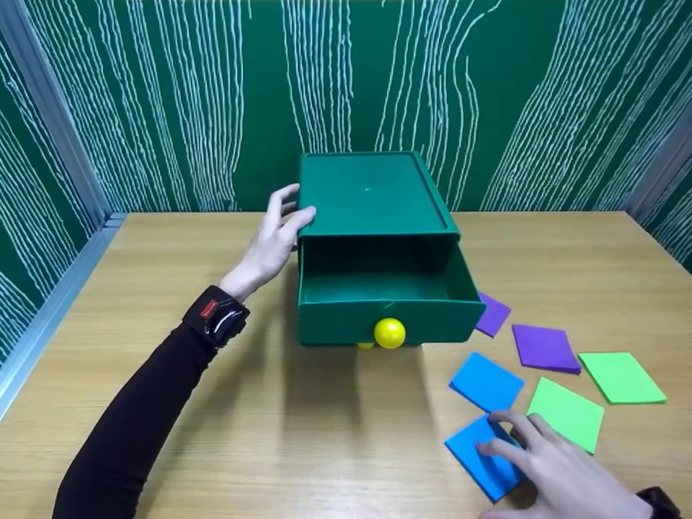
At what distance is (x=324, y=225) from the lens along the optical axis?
1.475ft

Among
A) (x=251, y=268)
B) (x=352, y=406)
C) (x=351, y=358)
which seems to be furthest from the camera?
(x=351, y=358)

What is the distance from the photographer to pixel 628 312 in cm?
68.3

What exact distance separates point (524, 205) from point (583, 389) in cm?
47.1

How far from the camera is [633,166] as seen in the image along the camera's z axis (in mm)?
874

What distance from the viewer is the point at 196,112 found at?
70.5 centimetres

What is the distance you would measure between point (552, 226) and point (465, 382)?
45.5cm

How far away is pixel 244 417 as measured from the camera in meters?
0.490

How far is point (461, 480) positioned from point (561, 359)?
0.245m

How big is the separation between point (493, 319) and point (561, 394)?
13.9 cm

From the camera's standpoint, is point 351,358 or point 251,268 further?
point 351,358

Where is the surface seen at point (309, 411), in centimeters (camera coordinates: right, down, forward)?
(-5.0, 20.3, 50.6)

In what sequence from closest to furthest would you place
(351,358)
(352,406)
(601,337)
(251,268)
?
(251,268) → (352,406) → (351,358) → (601,337)

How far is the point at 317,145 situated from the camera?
2.519 feet

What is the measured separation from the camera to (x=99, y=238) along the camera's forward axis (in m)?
0.782

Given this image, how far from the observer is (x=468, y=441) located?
49.4cm

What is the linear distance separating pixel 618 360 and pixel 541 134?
44.0cm

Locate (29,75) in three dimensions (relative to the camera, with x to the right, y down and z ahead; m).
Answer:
(-0.560, -0.326, 0.614)

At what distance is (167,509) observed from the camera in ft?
1.320

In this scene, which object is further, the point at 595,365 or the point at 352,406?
the point at 595,365

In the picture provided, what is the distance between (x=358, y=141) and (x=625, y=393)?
1.918 feet

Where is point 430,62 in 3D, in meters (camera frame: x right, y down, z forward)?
(0.143, -0.337, 0.677)

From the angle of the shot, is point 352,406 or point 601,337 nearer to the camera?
point 352,406
